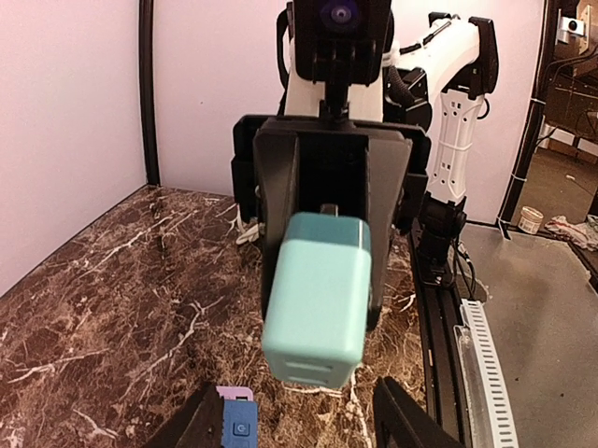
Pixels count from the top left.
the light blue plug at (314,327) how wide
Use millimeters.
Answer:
The estimated width of the light blue plug at (314,327) is 26 millimeters.
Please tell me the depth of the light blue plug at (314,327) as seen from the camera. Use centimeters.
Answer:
From the viewpoint of this photo, the light blue plug at (314,327) is 7.5 centimeters away.
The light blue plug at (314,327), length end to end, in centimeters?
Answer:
In real life, the light blue plug at (314,327) is about 5.1 centimeters long.
